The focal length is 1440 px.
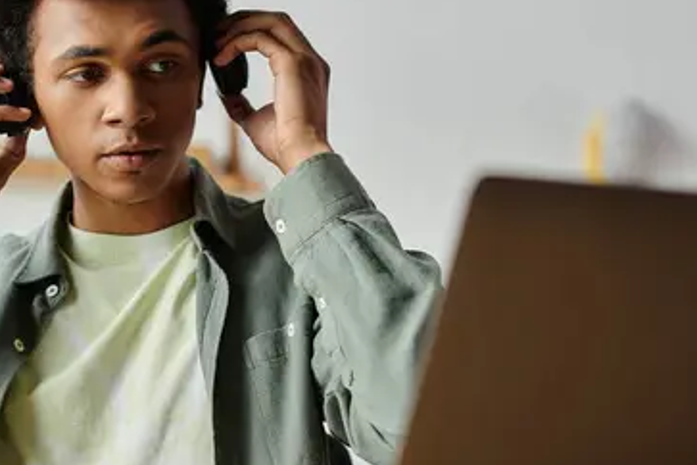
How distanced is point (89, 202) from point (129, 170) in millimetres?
97

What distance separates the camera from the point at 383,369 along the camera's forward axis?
1.14 m

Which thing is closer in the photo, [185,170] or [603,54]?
[185,170]

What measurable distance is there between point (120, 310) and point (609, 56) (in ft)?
7.42

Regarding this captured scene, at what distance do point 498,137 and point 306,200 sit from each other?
7.29 ft

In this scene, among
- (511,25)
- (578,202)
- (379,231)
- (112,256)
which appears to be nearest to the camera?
(578,202)

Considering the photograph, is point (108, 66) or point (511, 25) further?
point (511, 25)

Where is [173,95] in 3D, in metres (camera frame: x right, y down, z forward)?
(-0.16, -0.13, 1.34)

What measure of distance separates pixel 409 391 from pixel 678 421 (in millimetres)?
752

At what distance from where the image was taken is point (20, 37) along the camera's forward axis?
4.64ft

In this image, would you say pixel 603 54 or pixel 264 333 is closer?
pixel 264 333

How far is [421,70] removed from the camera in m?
3.29

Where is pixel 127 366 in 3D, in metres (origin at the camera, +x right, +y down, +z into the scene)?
(-0.20, 0.12, 1.32)

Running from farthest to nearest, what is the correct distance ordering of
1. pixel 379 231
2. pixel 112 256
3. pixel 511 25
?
pixel 511 25, pixel 112 256, pixel 379 231

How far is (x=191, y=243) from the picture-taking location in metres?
1.40

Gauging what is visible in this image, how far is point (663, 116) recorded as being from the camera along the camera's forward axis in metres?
3.46

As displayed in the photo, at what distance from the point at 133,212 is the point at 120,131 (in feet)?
0.36

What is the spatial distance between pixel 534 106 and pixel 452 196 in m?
0.29

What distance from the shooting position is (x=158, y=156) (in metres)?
1.34

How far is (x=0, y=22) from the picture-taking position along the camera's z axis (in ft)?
4.68

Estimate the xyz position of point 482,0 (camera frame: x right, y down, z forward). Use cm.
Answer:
(31, -53, 334)

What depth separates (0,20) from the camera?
143 cm

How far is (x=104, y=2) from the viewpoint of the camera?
134 centimetres
